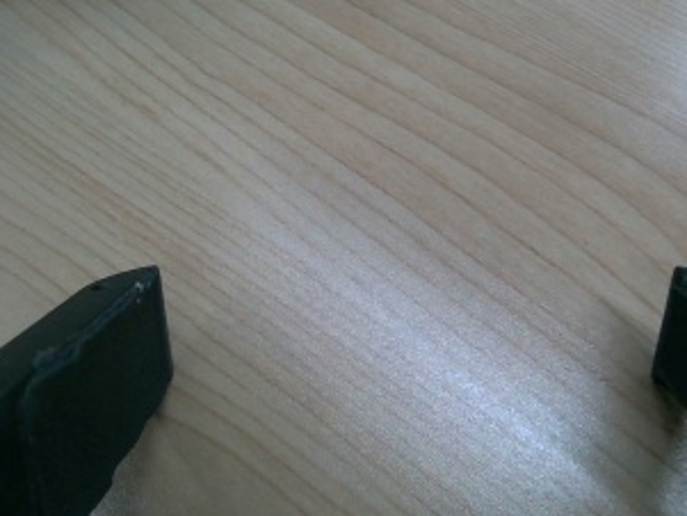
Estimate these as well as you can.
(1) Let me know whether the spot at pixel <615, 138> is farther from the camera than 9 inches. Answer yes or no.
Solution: No.
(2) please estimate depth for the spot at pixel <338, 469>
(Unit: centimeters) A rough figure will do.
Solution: It's roughly 9 centimeters from the lens.
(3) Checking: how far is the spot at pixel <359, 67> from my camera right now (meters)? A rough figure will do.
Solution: 0.13 meters from the camera.
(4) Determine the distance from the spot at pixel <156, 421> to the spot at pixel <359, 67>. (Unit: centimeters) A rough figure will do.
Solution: Somewhere around 10 centimeters.
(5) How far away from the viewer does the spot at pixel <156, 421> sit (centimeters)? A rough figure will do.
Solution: It's roughly 10 centimeters from the lens.
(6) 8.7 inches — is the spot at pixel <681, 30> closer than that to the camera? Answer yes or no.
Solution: Yes.
